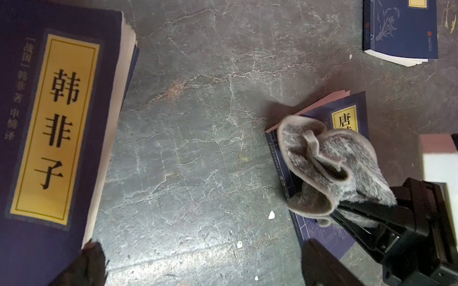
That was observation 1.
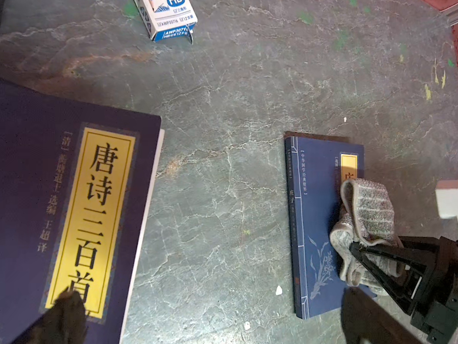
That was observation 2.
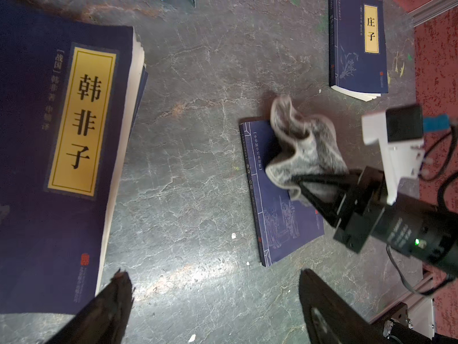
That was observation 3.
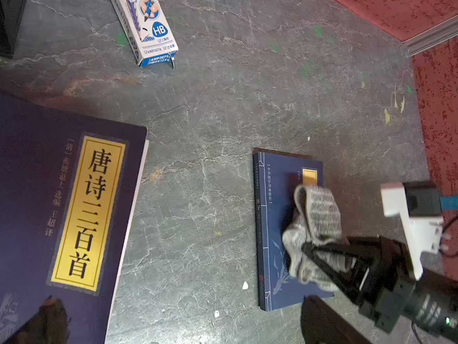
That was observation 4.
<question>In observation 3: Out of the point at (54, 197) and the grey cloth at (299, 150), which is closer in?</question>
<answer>the point at (54, 197)</answer>
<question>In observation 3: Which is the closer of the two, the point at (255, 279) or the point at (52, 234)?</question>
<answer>the point at (52, 234)</answer>
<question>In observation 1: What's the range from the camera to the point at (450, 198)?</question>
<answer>9 inches</answer>
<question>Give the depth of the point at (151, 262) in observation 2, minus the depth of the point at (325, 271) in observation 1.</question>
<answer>5 inches</answer>
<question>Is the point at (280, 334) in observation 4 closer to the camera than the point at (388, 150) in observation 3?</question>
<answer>no</answer>
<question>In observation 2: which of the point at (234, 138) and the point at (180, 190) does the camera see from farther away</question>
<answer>the point at (234, 138)</answer>
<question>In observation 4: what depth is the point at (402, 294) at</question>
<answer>11 inches</answer>
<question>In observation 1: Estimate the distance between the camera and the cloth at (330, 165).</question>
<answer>9 inches</answer>
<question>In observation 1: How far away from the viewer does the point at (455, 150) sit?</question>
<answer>8 inches</answer>
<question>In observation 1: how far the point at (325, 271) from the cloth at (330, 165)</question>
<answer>6 inches</answer>
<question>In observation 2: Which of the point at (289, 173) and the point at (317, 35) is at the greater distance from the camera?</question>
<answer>the point at (317, 35)</answer>
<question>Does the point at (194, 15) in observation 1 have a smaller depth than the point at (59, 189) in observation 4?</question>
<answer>no</answer>
